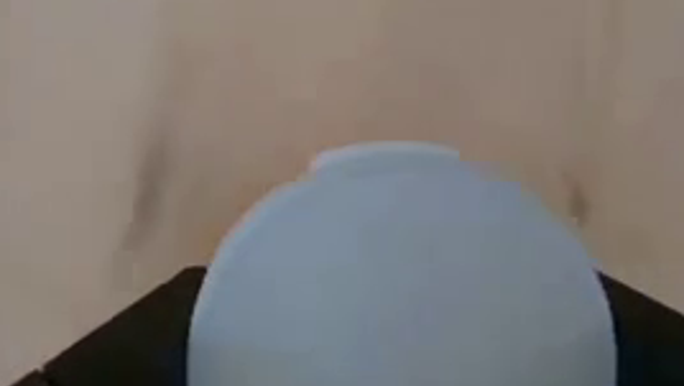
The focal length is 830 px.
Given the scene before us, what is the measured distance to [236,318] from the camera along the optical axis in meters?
0.089

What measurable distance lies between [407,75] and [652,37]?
0.053m

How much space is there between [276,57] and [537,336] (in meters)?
0.101

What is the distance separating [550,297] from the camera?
0.296 ft

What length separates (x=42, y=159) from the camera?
6.76 inches

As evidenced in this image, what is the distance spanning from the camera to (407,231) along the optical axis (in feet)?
0.293

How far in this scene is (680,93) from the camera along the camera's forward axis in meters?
0.180

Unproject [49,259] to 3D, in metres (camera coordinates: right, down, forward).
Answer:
(-0.062, 0.014, 0.173)

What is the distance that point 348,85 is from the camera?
17.5cm

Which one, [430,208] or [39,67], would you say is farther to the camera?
[39,67]

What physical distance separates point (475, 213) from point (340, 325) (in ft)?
0.062

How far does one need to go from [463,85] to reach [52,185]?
9.0 centimetres

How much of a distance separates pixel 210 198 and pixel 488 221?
0.095 metres

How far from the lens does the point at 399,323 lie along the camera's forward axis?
3.51 inches

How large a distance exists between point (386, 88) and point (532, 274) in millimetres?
92

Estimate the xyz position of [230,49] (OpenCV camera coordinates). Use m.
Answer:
(-0.024, -0.030, 0.173)

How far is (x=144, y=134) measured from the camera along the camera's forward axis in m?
0.173

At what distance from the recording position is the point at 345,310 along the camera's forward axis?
3.50 inches

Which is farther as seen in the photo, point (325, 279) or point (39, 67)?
point (39, 67)

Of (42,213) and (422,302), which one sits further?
(42,213)

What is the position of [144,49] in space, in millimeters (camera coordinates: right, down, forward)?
(-42, -30, 172)
